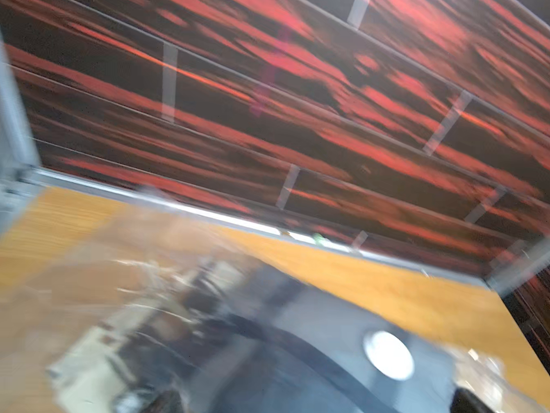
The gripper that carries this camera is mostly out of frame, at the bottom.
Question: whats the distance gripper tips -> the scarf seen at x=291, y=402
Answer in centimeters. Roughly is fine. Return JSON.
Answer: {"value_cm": 18}

